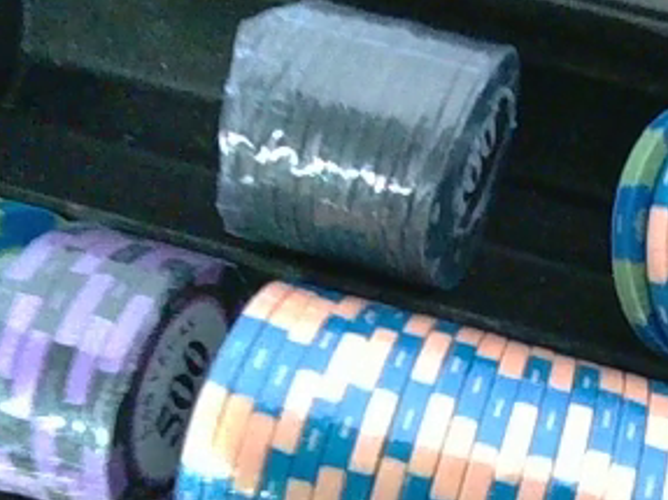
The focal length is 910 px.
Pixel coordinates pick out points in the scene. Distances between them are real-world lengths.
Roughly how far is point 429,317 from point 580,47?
0.050 m

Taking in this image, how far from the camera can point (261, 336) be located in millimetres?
122

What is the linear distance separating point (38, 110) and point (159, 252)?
59 mm

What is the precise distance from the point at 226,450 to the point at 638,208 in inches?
2.48

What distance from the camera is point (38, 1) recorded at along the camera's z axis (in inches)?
6.88

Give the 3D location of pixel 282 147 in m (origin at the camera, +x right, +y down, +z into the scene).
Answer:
(-0.007, -0.014, 0.128)

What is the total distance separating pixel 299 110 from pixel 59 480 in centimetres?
5.8

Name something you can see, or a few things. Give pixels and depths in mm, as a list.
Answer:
- open briefcase (522,22): 141 mm
- dark wrapped roll (366,136): 124 mm

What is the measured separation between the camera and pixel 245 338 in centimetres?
12.2

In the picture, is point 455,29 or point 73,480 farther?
point 455,29

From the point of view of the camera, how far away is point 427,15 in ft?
0.484

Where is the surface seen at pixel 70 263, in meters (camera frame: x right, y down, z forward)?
(-0.035, 0.002, 0.130)

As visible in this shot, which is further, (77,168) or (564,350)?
(77,168)

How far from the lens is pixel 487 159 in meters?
0.141

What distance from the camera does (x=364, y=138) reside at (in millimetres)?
124

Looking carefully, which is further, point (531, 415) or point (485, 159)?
point (485, 159)

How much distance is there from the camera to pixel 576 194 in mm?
153

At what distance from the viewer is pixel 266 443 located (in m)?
0.116
